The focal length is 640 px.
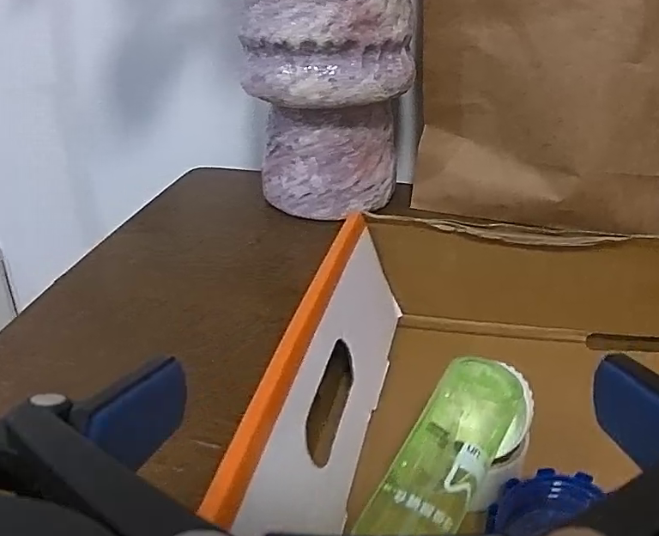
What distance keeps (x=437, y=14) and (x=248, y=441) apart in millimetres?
376

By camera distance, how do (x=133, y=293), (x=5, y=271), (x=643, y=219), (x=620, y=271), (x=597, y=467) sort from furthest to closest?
1. (x=5, y=271)
2. (x=643, y=219)
3. (x=133, y=293)
4. (x=620, y=271)
5. (x=597, y=467)

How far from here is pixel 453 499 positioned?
0.664 ft

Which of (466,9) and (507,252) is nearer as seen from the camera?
(507,252)

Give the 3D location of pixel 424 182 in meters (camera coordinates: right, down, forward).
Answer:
(0.075, -0.067, 0.499)

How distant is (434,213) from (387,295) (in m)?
0.17

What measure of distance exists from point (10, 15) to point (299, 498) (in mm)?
644

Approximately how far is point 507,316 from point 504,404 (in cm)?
13.1

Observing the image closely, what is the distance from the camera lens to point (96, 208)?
0.70m

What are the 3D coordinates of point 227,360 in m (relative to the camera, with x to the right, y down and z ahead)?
(-0.056, 0.051, 0.345)

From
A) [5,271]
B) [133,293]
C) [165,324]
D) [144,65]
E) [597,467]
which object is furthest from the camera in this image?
[5,271]

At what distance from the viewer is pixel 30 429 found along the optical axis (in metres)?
0.09

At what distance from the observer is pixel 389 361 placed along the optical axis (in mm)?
337

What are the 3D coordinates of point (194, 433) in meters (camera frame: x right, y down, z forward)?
(-0.065, 0.080, 0.297)

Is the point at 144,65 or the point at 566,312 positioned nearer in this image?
the point at 566,312

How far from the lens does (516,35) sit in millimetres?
429

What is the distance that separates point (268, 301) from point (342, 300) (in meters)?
0.12

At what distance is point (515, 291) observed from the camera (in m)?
0.34

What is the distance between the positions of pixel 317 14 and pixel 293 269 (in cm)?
17.1

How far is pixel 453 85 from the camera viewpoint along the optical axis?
0.47 metres

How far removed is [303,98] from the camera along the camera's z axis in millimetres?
429

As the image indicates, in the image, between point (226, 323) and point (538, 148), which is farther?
point (538, 148)

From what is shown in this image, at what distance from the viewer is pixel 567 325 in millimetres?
343
